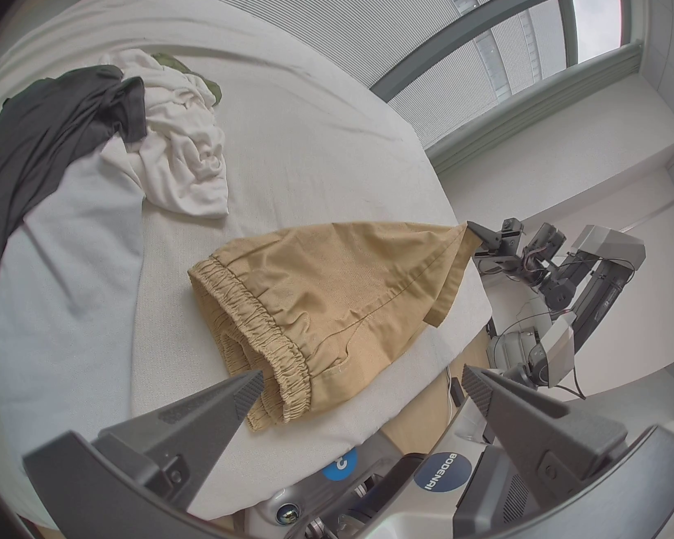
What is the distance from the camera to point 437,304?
1.135 ft

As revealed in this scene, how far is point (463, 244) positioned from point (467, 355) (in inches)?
69.34

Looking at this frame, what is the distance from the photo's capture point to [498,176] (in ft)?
5.078

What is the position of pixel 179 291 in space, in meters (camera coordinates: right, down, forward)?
(-0.167, 0.023, 0.198)

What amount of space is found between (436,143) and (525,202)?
3.195 ft

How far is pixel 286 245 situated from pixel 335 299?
110mm

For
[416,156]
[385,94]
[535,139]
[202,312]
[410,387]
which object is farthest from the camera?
[535,139]

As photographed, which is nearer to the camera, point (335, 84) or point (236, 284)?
point (236, 284)

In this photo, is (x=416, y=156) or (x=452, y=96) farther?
(x=452, y=96)

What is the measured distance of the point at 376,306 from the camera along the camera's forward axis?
1.027ft

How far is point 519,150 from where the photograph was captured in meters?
1.365

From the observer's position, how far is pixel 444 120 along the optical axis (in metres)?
1.375

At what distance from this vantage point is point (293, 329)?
193 millimetres

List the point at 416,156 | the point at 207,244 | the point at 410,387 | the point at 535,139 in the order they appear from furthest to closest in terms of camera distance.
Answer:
the point at 535,139 → the point at 416,156 → the point at 410,387 → the point at 207,244

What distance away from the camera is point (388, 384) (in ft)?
1.102

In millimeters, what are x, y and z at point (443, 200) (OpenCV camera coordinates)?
(579, -379, 1042)

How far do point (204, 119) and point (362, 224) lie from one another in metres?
0.283

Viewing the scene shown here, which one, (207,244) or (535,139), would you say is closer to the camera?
(207,244)

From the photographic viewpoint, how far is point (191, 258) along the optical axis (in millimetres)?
217

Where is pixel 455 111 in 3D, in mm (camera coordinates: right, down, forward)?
(914, -1269, 1279)

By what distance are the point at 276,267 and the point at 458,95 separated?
6.098ft

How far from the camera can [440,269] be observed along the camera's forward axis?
30.2cm

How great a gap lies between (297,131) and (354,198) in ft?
0.647
